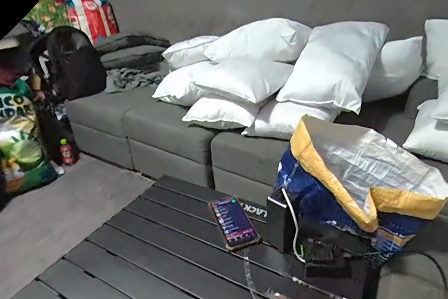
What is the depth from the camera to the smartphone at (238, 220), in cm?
71.0
